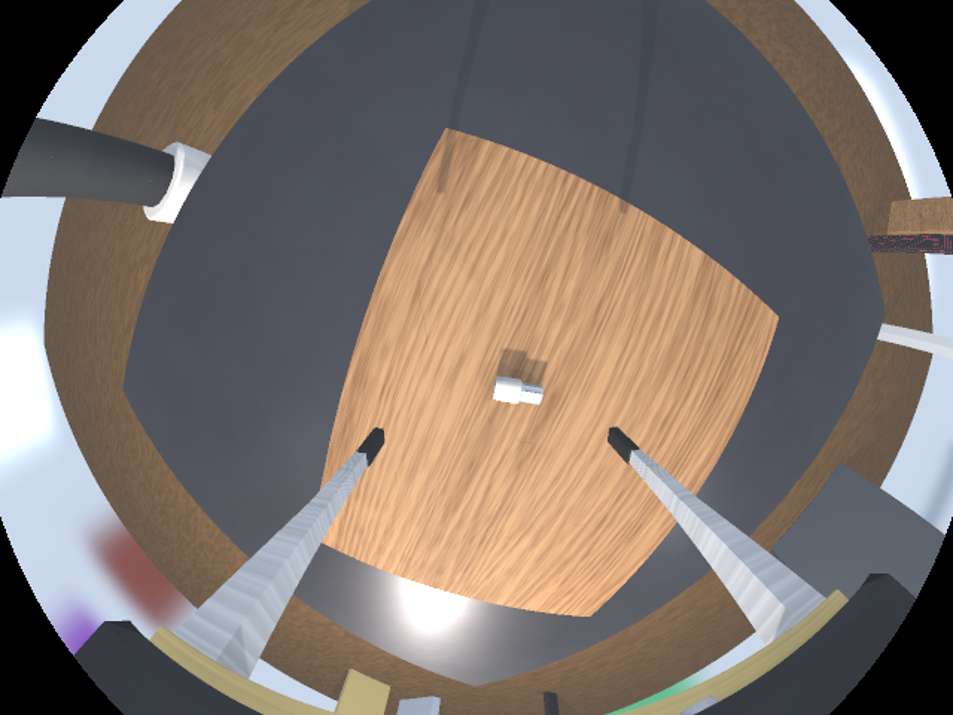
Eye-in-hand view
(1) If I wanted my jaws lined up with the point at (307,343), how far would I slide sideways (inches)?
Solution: Left 5.5in.
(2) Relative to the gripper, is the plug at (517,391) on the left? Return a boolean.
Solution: False
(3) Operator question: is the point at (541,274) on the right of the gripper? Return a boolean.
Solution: True
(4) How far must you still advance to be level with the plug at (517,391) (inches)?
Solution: Approximately 2.5in.
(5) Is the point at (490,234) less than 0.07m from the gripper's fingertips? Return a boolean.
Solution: False
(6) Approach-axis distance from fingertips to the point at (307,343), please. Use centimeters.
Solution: Approximately 8.1cm.
